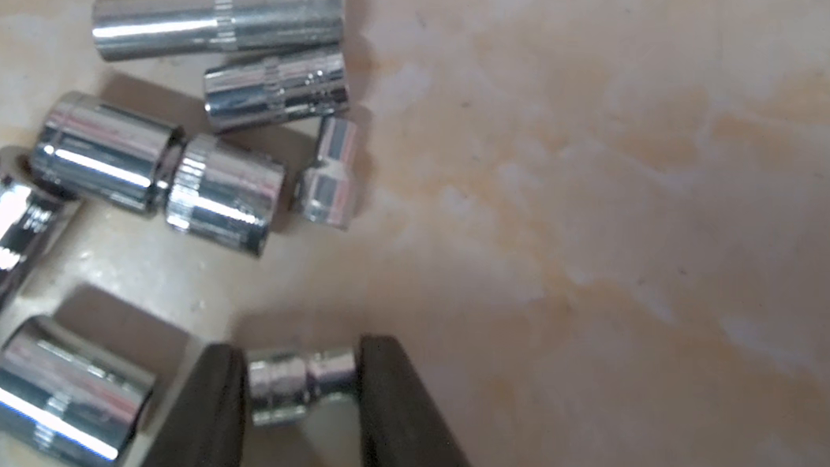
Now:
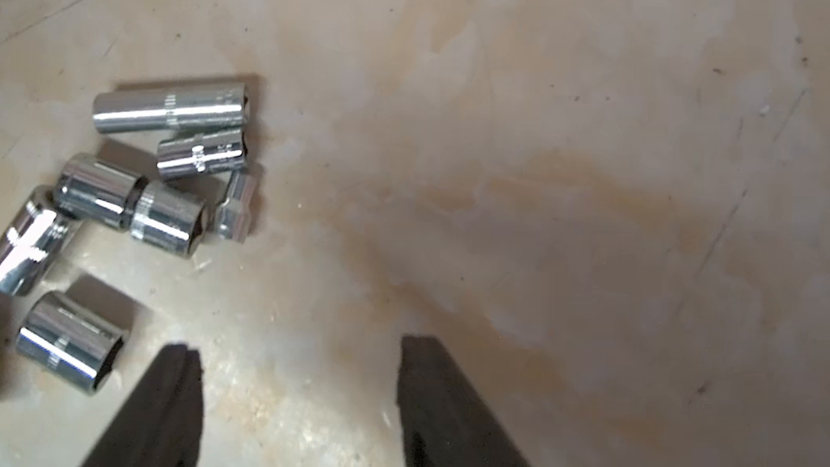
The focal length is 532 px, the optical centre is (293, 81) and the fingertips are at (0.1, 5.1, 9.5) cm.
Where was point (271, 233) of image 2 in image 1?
[384, 211]
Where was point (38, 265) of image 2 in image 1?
[7, 276]
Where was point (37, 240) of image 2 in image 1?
[4, 235]
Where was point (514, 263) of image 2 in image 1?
[761, 244]
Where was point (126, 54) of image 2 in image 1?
out of view
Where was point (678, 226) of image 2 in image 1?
out of view
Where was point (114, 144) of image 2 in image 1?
[127, 80]
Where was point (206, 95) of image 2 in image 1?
out of view
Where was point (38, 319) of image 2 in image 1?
[13, 367]
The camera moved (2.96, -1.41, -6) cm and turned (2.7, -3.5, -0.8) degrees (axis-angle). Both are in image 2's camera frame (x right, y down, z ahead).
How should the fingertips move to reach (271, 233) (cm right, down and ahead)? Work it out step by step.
Match in image 1: (384, 211)
Lens distortion: small
Corrected for the turn = (384, 211) rotated by (-2.7, 3.5, 0.8) degrees = (417, 241)
Parallax in x = 417 - 271 = 146 px
Pixels from centre = 417 - 293 = 124 px
Depth = (focal length * move right - pixels from centre * move ahead) / parallax = (532 * 2.96 - 124 * (-6)) / 146 = (1574.72 - (-744)) / 146 = 2318.72 / 146 = 15.9 cm
Right of the camera ≈ -0.6 cm
Down from the camera ≈ 4.2 cm
From the fingertips = (right, down, depth) - fingertips = (-0.6, 4.2, 15.9) - (0.1, 5.1, 9.5) = (-0.7, -0.9, 6.4) cm
Would the fingertips close on that exact spot? no
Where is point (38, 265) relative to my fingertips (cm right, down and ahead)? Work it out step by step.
Match in image 1: (7, 276)
Lens distortion: small, but non-square pixels can throw off triangulation
Depth by eye ≈ 15.6 cm
Right of the camera ≈ -7.5 cm
Down from the camera ≈ 5.1 cm
From the fingertips = (right, down, depth) - fingertips = (-7.5, 5.1, 15.6) - (0.1, 5.1, 9.5) = (-7.6, 0.0, 6.1) cm
Would the fingertips close on that exact spot? no
